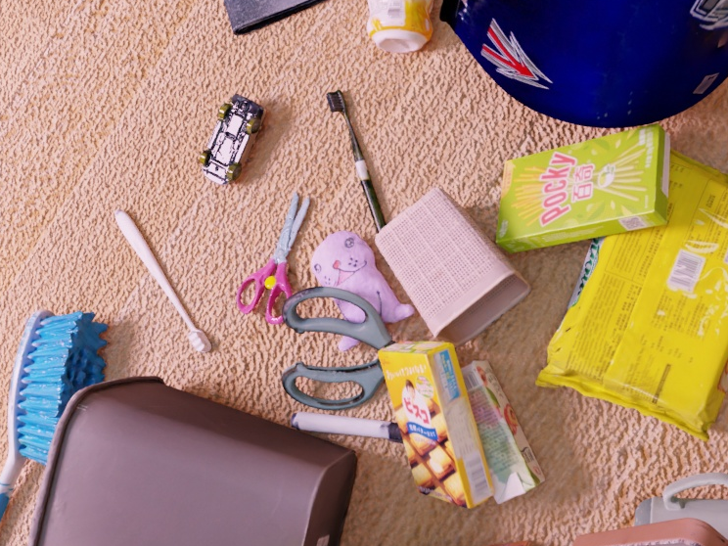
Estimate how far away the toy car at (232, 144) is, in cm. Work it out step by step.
Edges: (249, 99), (212, 181)
Real size ≈ 9.0 cm
Size in the image = √((249 − 212)² + (181 − 99)²) = 90 px
Focal length ≈ 900 px
Distance = focal length × real size / size in the image = 900 × 9.0 / 90 = 90.0 cm
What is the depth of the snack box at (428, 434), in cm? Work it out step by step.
Edges: (416, 341), (463, 507)
Real size ≈ 15.1 cm
Size in the image = √((463 − 416)² + (507 − 341)²) = 173 px
Distance = focal length × real size / size in the image = 900 × 15.1 / 173 = 78.6 cm
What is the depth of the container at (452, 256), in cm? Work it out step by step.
Edges: (402, 211), (492, 323)
Real size ≈ 12.9 cm
Size in the image = √((492 − 402)² + (323 − 211)²) = 144 px
Distance = focal length × real size / size in the image = 900 × 12.9 / 144 = 80.6 cm
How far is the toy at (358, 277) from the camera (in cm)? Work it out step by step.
Edges: (337, 231), (387, 323)
Real size ≈ 9.9 cm
Size in the image = √((387 − 337)² + (323 − 231)²) = 105 px
Distance = focal length × real size / size in the image = 900 × 9.9 / 105 = 84.9 cm
